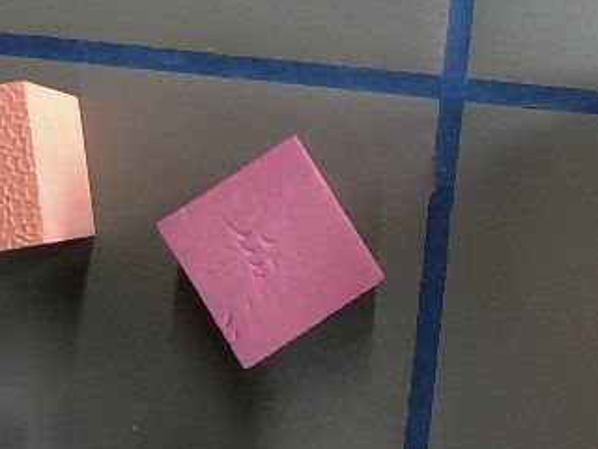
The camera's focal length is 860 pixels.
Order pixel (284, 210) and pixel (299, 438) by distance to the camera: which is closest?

pixel (284, 210)

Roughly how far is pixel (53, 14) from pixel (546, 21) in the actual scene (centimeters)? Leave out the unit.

21

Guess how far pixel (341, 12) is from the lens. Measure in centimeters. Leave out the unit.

37

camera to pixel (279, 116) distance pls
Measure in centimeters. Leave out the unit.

37

